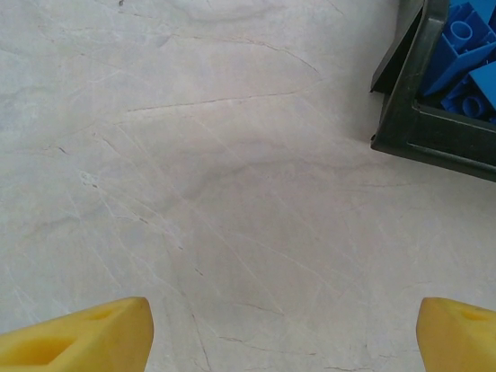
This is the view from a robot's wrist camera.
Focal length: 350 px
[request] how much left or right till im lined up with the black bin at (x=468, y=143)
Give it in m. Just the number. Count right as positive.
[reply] 0.093
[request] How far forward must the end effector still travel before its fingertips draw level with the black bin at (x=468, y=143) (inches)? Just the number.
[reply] 3.9
